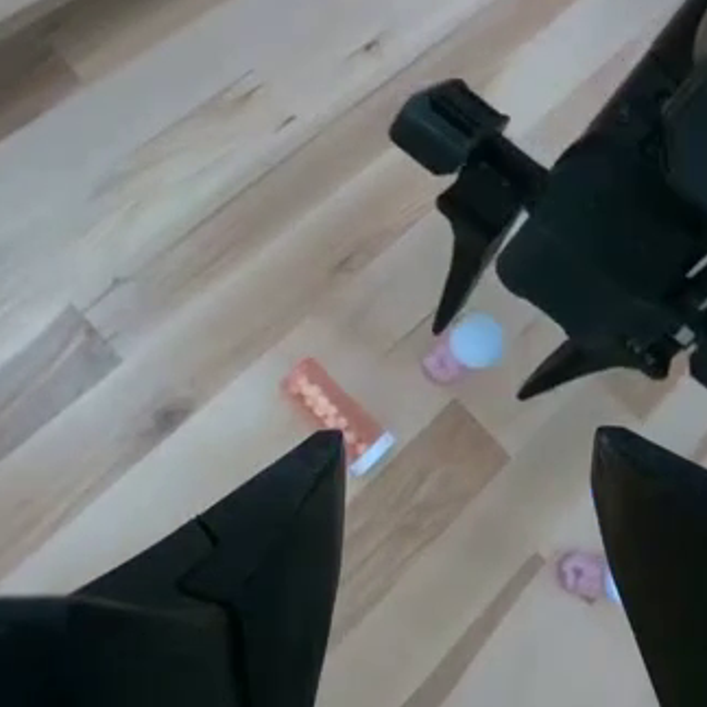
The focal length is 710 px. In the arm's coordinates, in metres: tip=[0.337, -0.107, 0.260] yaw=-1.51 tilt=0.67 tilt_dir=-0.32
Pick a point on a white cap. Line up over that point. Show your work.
White cap: at (476, 334)
Where the gripper would land: (277, 508)
Gap right in the picture ≈ 0.083 m
Gap up in the picture ≈ 0.080 m
Picture right, in the arm's axes = (cos(yaw), sin(yaw)) = (cos(-1.51), sin(-1.51)) = (0.061, -0.998)
Picture up, in the arm's axes = (-sin(yaw), cos(yaw)) = (0.998, 0.061)
Move = gap right * picture right + gap up * picture up = 0.083 * (0.061, -0.998) + 0.080 * (0.998, 0.061) = (0.085, -0.078) m
Goal = tip + move = (0.337, -0.107) + (0.085, -0.078) = (0.422, -0.185) m
Distance to move = sqrt(0.085^2 + (-0.078)^2) = 0.115 m
Lined up before moving (within 0.02 m)? 0.115 >= 0.02, so no
